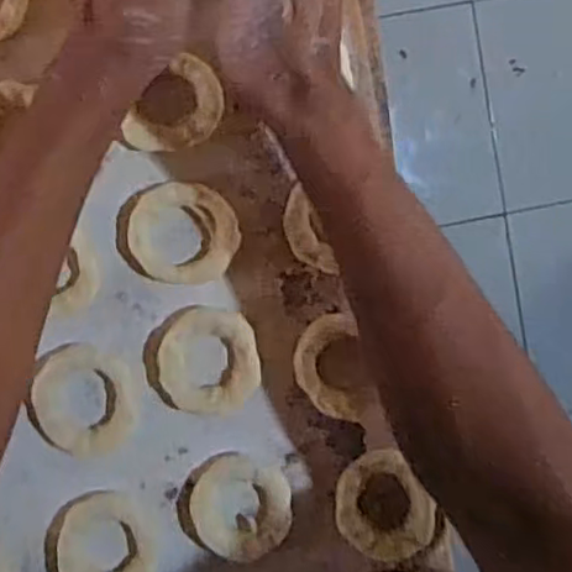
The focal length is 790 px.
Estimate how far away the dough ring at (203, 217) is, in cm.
45.5
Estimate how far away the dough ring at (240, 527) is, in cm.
46.9
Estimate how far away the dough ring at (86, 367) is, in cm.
45.3
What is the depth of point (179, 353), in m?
0.453
